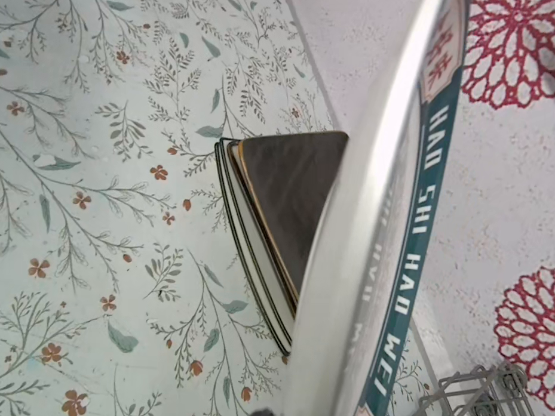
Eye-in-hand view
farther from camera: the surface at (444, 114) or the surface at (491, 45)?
The surface at (491, 45)
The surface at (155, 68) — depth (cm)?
45.1 cm
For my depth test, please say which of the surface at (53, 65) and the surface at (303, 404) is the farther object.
The surface at (53, 65)
